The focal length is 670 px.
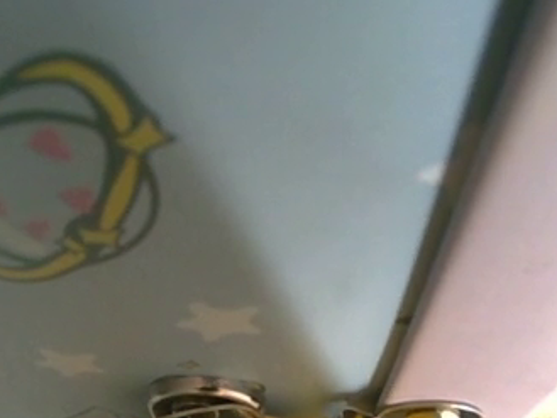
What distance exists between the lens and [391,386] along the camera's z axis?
0.075m

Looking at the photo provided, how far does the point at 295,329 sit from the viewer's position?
65 mm

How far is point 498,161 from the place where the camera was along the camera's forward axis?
0.051 metres

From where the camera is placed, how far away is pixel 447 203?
5.4 cm

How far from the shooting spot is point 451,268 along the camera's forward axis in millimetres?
60
